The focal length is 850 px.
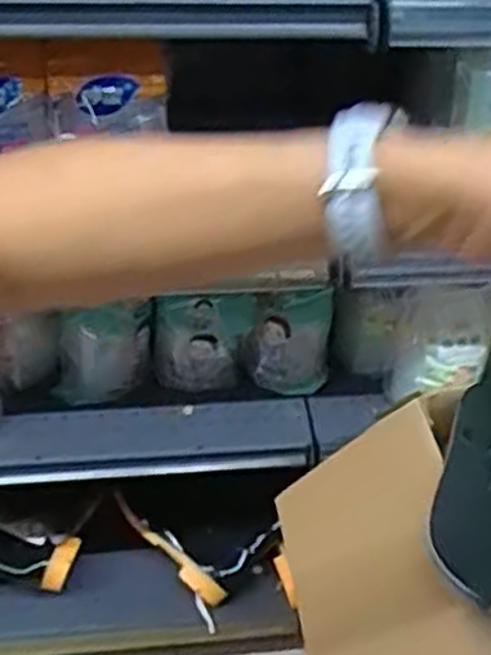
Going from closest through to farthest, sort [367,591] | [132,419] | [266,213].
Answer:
1. [266,213]
2. [367,591]
3. [132,419]

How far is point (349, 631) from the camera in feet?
2.631

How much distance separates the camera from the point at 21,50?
85.0 centimetres

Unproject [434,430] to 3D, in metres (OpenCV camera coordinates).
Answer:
(0.199, 0.106, 0.892)

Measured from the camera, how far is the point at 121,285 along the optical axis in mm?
348

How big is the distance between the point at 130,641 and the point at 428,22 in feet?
3.407

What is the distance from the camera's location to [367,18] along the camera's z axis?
0.731m

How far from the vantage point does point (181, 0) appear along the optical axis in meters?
0.729

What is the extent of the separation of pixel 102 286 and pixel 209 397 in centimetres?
86.7

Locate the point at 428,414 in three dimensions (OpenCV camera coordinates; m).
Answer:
(0.191, 0.089, 0.885)

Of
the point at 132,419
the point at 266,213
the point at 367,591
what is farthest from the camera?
the point at 132,419

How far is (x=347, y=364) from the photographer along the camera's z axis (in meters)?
1.250

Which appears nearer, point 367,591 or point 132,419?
point 367,591

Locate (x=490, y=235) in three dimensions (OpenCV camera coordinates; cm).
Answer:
(9.1, -3.5, 31.0)

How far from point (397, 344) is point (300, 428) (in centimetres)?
18.0

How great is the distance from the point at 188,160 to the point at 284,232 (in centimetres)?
4.7

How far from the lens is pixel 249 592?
4.435ft

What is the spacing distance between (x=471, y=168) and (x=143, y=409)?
37.00 inches

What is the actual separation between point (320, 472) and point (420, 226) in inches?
25.92

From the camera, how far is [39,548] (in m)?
1.323

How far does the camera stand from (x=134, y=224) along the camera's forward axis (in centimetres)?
32.8
